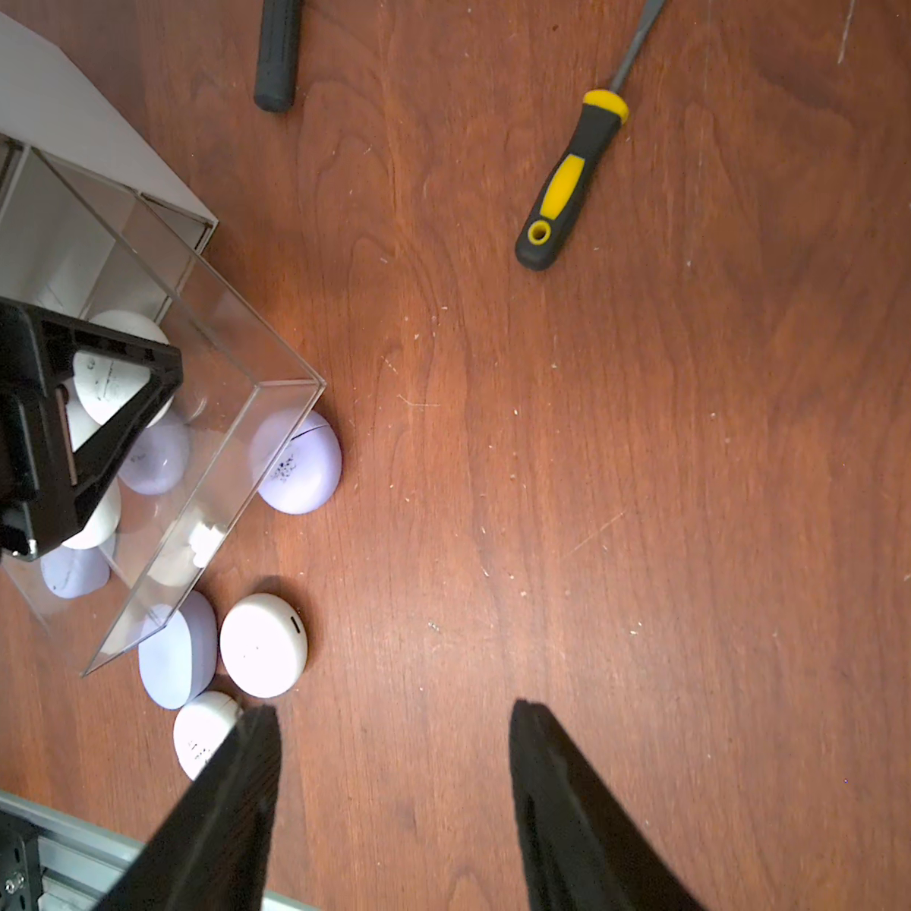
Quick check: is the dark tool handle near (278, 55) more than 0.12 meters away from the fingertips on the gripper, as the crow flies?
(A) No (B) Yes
(B)
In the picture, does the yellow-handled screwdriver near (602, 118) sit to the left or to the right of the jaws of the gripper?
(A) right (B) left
(A)
